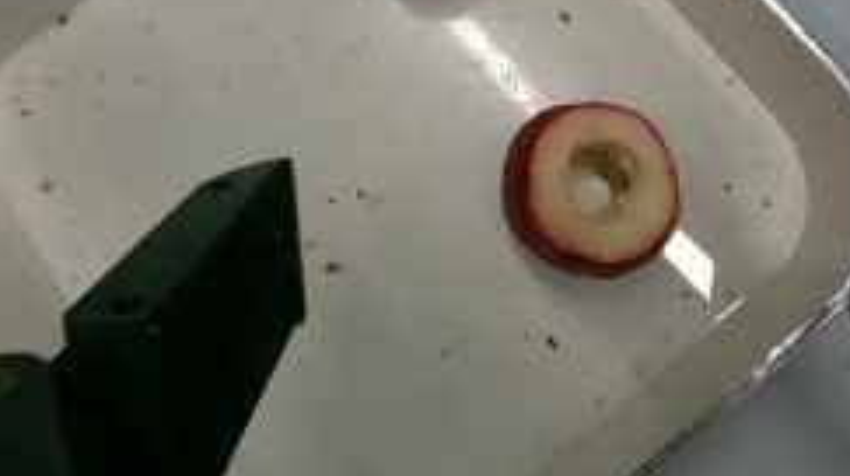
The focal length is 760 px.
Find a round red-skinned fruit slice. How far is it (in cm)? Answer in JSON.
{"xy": [620, 190], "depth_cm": 13.5}
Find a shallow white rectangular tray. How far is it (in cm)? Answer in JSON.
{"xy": [183, 36], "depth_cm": 15.9}
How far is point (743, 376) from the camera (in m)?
0.120
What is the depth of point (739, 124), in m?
0.145
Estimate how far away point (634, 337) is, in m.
0.138
